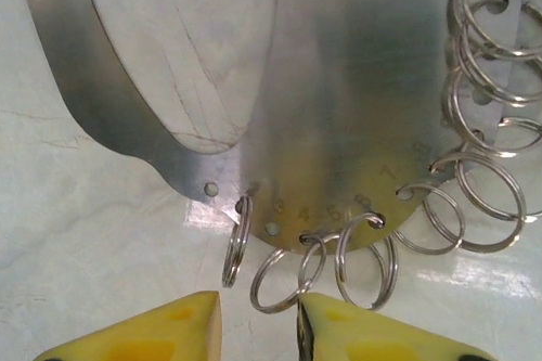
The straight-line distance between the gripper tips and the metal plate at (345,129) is 4.7 cm.
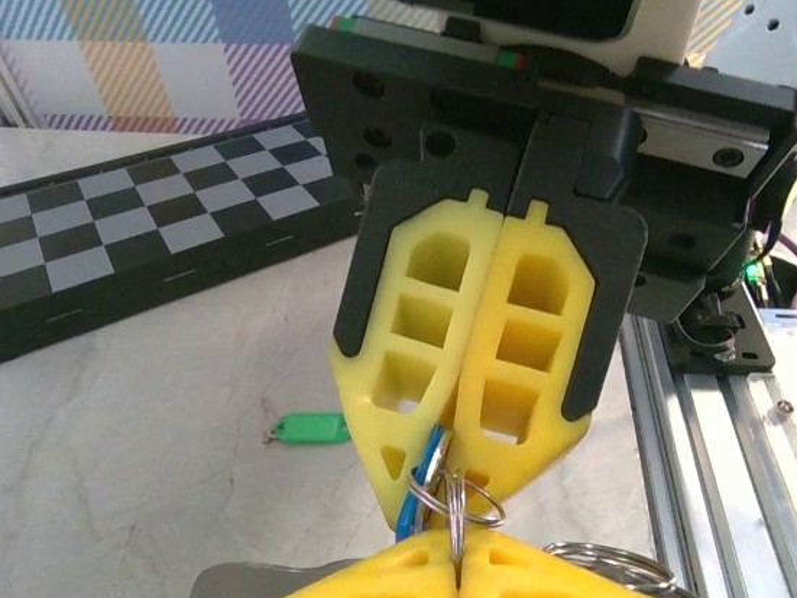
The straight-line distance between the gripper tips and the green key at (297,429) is 27.0 cm.
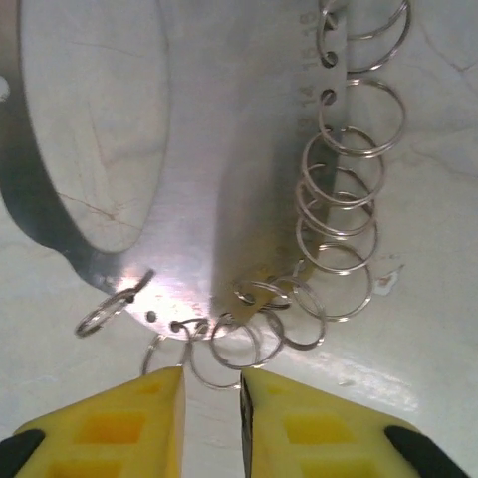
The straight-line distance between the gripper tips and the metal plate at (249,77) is 8.5 cm.
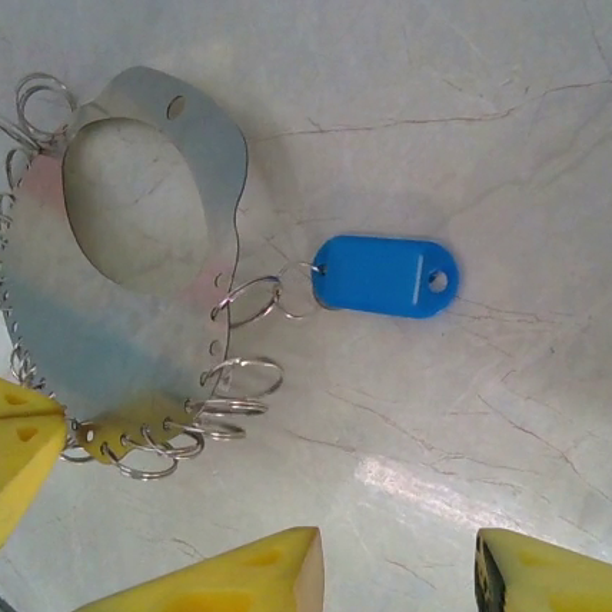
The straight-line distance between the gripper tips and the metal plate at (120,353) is 15.5 cm.
